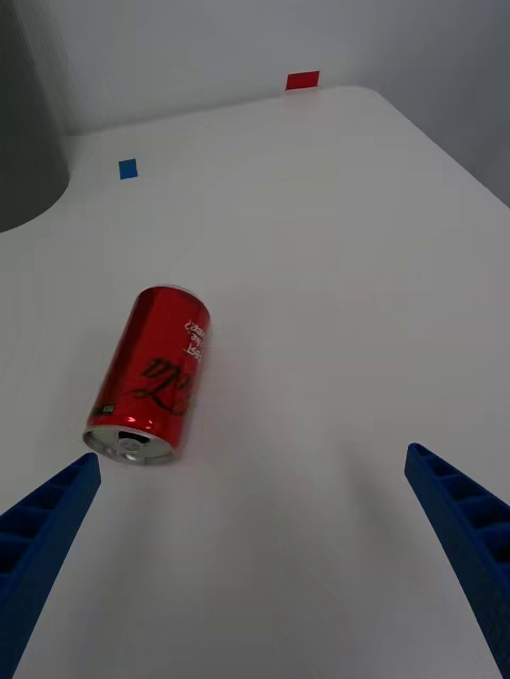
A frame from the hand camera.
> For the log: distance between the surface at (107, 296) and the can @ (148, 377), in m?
Roughly 0.135 m
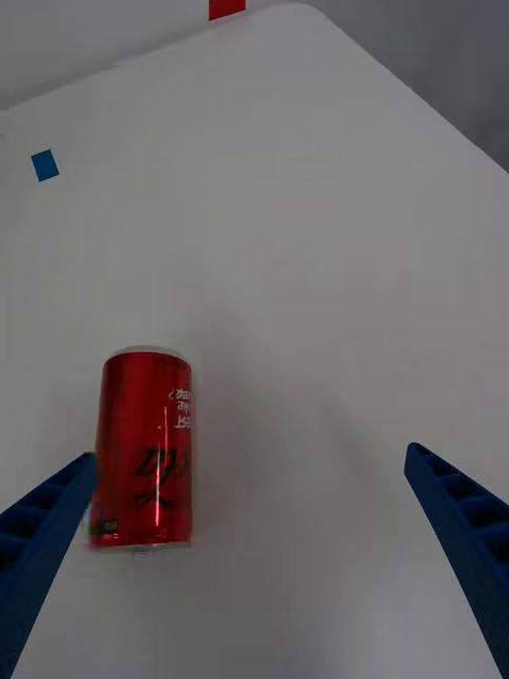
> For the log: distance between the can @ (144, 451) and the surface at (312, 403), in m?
Roughly 0.108 m
